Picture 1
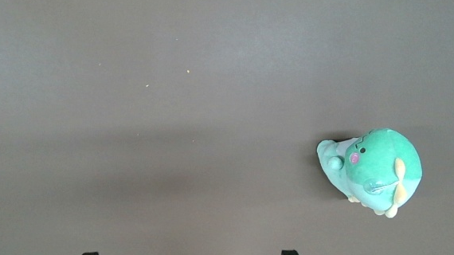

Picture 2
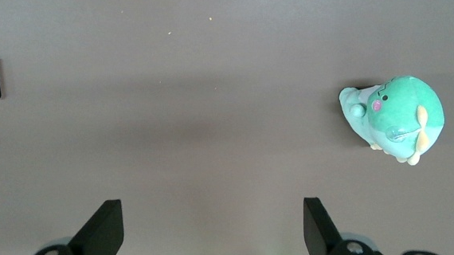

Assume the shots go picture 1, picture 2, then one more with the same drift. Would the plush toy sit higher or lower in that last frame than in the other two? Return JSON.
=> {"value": "higher"}
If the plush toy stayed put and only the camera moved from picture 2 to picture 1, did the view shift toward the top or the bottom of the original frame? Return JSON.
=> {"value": "the top"}
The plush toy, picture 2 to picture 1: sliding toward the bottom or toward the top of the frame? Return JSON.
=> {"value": "toward the bottom"}
